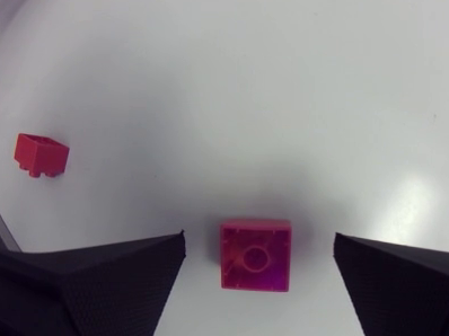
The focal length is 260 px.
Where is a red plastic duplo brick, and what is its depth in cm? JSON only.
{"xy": [254, 238], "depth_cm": 11.3}
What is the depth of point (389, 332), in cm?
6.0
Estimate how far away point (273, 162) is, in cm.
13.3
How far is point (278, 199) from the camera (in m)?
0.133
